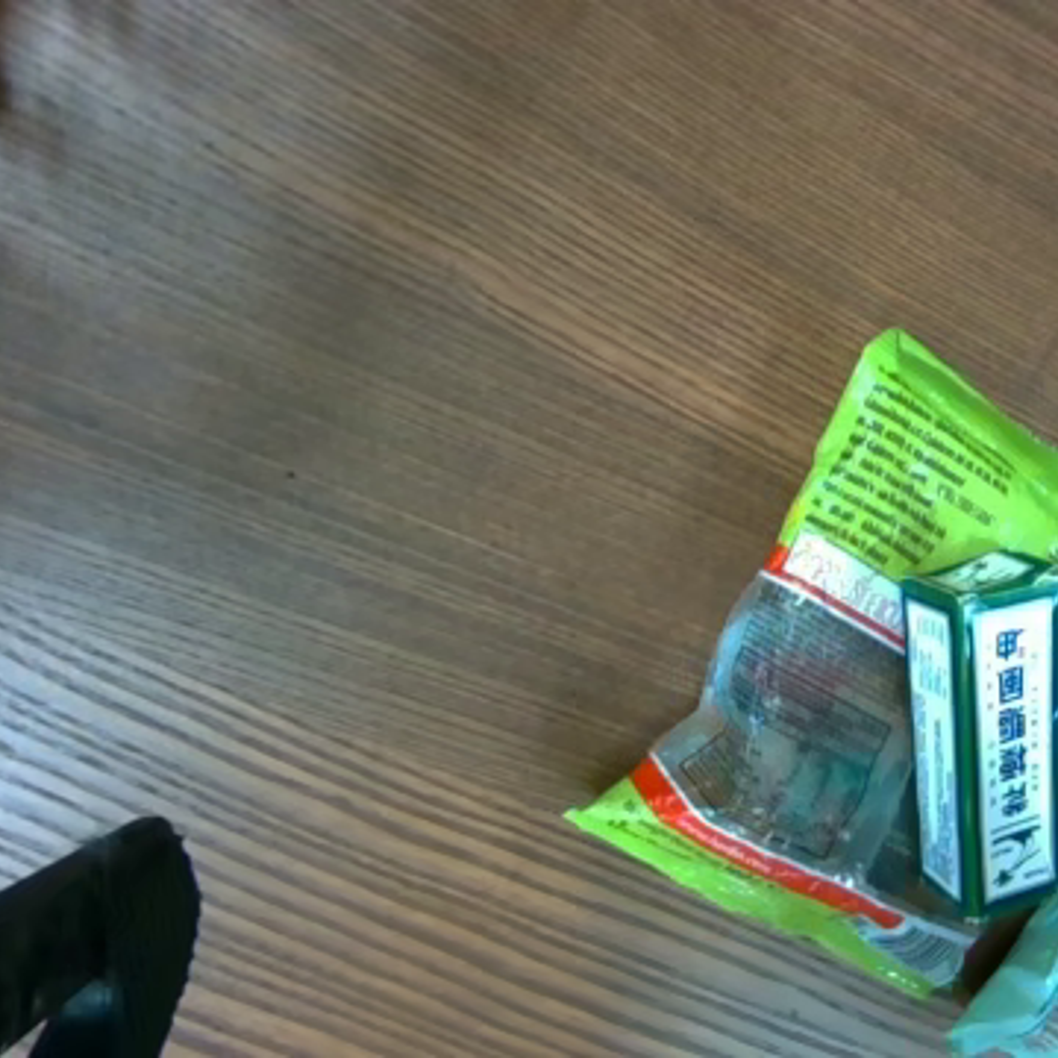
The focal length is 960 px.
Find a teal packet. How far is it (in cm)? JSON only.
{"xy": [985, 612], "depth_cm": 23.7}
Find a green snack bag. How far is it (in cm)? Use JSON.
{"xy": [765, 806], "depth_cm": 25.3}
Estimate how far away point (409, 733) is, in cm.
26.4
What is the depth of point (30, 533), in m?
0.237
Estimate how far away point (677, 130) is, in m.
0.251
